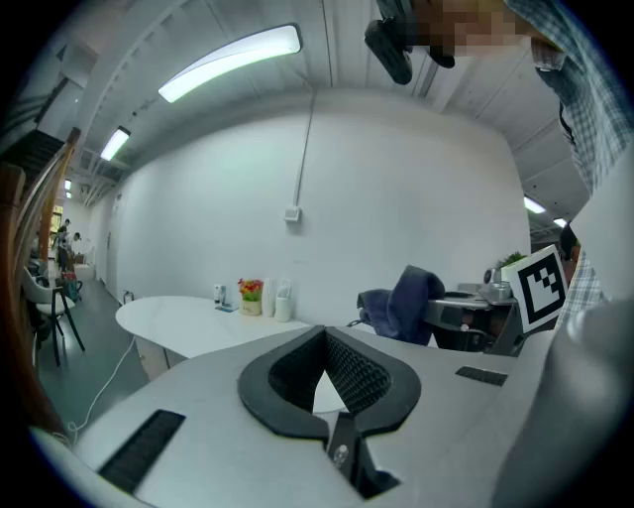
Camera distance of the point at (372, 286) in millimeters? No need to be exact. 767 mm
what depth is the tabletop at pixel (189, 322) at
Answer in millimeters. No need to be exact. 503 mm
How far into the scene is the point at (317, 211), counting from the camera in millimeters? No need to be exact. 830 mm
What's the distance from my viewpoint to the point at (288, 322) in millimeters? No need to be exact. 718 mm
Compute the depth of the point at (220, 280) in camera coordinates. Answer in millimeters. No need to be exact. 886 mm
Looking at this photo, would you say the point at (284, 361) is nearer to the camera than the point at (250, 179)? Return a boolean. true
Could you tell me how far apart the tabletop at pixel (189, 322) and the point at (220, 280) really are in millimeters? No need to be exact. 413 mm
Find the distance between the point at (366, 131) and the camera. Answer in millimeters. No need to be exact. 825 mm
